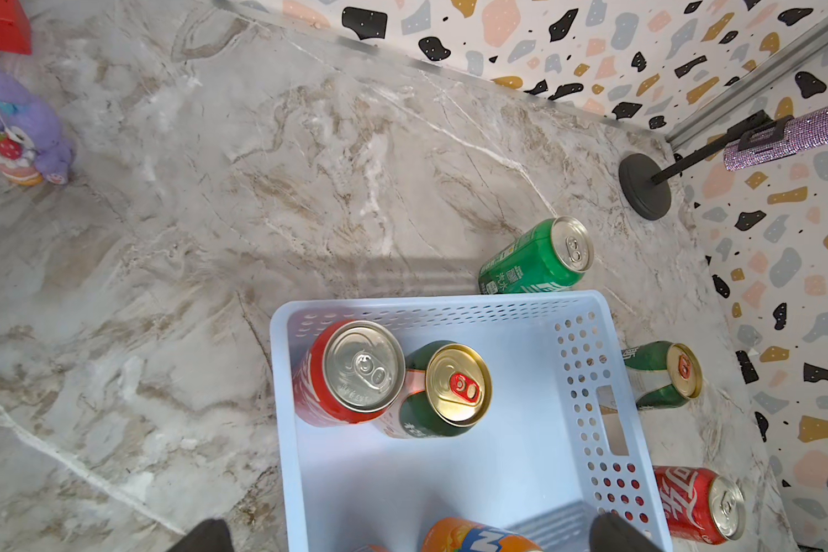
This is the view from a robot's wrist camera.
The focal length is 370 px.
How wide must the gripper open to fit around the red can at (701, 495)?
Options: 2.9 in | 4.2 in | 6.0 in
2.9 in
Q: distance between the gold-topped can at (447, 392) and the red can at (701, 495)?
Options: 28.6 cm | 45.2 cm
28.6 cm
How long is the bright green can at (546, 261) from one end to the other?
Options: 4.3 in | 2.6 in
4.3 in
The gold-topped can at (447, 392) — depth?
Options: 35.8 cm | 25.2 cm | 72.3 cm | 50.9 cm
25.2 cm
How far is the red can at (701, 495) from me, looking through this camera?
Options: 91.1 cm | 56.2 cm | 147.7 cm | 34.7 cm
34.7 cm
